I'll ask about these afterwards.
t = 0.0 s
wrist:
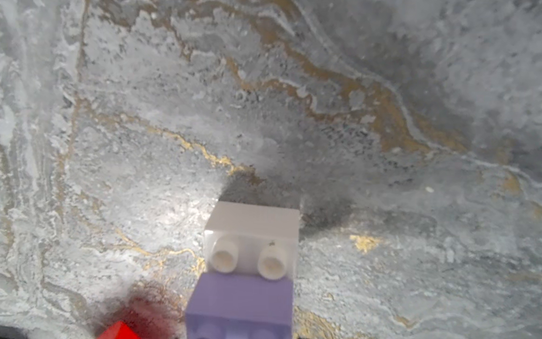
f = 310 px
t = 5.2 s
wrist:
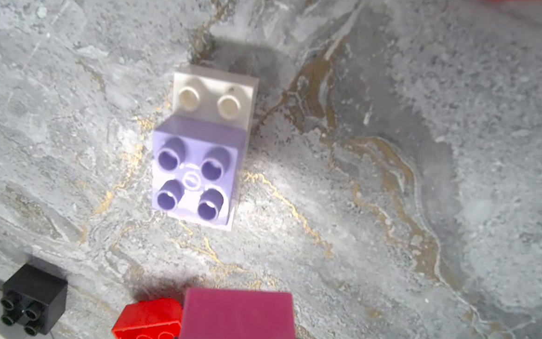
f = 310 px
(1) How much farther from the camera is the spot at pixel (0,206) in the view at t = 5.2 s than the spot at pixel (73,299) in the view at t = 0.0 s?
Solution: 2.5 centimetres
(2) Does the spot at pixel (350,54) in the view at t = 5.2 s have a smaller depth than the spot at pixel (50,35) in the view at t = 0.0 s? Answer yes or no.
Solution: no
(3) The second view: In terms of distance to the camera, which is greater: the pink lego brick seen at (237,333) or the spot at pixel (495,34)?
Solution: the spot at pixel (495,34)
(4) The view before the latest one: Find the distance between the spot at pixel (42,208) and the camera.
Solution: 13.1 centimetres
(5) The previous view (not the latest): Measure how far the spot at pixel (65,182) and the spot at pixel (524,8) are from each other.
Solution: 16.3 centimetres
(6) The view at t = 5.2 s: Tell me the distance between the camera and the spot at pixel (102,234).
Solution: 17.7 centimetres
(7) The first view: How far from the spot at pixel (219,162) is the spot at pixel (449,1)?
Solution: 8.1 centimetres
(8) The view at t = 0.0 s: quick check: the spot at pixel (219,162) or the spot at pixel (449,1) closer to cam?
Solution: the spot at pixel (449,1)
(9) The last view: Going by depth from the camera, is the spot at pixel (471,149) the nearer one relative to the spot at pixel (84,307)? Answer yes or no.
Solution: yes
